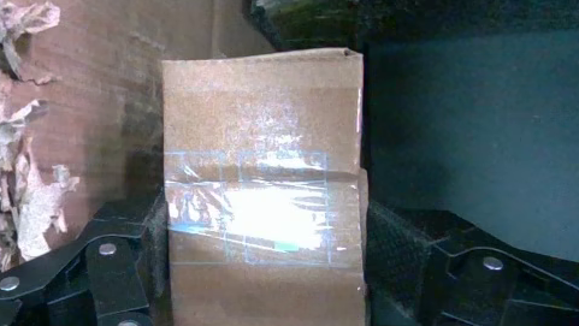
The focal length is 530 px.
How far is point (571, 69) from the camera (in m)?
0.29
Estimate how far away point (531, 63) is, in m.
0.30
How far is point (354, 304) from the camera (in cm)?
13.6
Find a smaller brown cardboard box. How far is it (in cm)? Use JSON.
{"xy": [260, 112], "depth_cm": 14.1}
